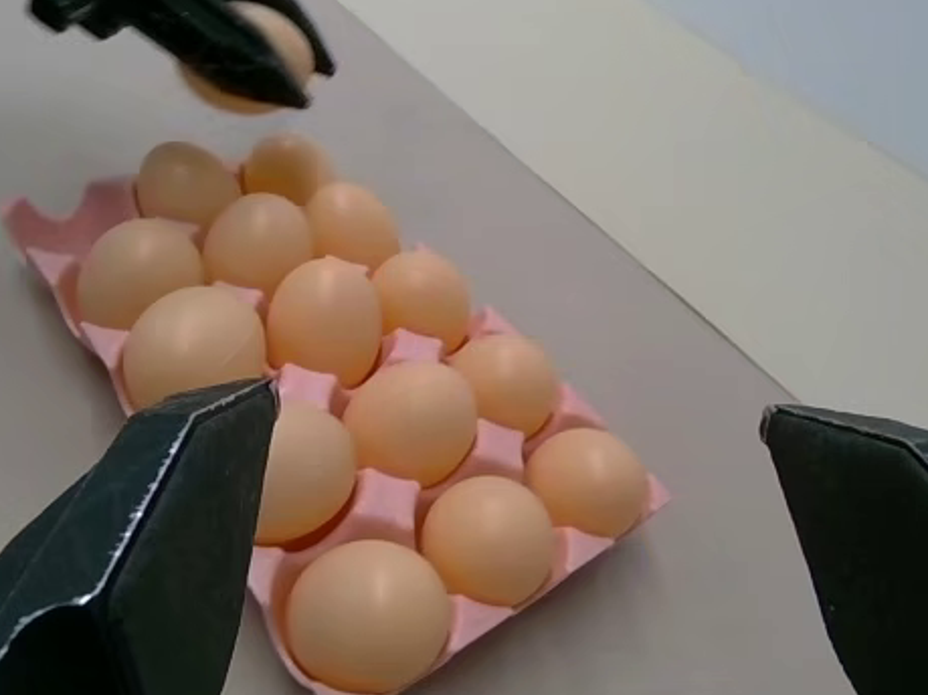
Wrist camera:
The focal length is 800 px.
**depth of the egg near (368,609)
(in inches)**
7.9

**What's the minimum gripper opening that fits around the egg near (368,609) (inches)?**
1.7

